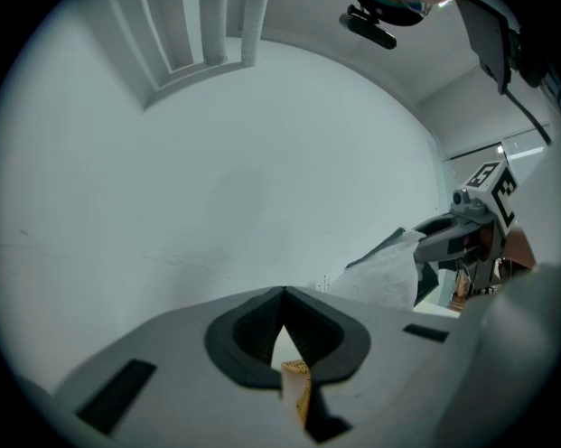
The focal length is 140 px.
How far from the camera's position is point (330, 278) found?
0.541 m

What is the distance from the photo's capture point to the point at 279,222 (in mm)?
495

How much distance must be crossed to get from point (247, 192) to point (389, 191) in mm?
730

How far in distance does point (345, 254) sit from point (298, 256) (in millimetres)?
219

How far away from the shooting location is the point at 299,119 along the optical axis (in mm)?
500

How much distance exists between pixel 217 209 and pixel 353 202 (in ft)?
1.831

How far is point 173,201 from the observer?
16.27 inches

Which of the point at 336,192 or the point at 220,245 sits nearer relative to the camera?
the point at 220,245

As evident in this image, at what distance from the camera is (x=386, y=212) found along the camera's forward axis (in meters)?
0.610

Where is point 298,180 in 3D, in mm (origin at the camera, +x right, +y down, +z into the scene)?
(69, -168, 505)

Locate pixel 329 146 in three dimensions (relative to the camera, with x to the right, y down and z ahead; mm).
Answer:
(213, -338, 530)

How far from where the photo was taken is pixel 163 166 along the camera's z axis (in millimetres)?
395

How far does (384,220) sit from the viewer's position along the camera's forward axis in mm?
607

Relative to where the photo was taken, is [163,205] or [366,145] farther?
[366,145]

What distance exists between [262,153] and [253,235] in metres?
0.308

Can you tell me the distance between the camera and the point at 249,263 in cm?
48.0

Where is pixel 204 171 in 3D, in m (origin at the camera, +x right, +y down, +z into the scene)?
(-0.272, -0.189, 0.435)

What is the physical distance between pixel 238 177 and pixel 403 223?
0.917 metres

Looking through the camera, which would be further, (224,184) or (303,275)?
(303,275)

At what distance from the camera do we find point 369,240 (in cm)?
58.6

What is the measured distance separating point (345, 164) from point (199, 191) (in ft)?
1.995
